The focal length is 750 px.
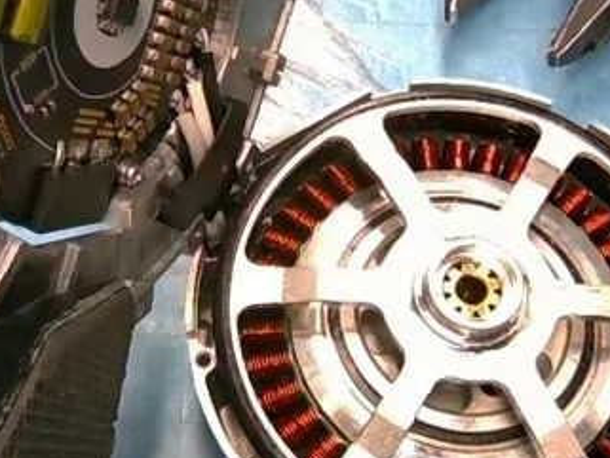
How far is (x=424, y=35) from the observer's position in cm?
19.5

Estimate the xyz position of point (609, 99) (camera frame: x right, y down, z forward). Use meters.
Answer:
(0.077, -0.033, 0.186)

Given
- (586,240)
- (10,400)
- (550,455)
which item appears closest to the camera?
(10,400)

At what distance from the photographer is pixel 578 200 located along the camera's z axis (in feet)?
0.438

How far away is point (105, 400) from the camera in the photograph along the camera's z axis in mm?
91

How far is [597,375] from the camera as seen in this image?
11.8cm

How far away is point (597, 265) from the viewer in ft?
0.418

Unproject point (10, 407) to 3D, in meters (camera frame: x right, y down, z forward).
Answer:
(-0.026, 0.016, 0.066)

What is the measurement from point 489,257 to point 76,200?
66mm

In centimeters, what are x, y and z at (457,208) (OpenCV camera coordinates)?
(2.7, -0.4, 13.2)

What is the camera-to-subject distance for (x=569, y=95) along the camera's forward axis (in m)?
0.186

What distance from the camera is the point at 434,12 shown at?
19.9cm

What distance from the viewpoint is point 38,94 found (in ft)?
0.290

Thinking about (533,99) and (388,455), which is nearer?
(388,455)

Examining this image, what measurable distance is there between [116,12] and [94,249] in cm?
3.2

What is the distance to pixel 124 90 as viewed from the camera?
103 mm

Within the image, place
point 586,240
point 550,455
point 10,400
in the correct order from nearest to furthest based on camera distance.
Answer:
point 10,400
point 550,455
point 586,240

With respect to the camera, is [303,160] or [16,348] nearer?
[16,348]

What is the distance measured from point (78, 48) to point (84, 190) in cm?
1.9

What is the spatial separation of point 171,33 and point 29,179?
0.105 ft

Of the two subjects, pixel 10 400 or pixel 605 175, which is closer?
pixel 10 400

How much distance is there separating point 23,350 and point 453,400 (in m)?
0.068

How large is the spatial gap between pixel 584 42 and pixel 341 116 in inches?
3.00
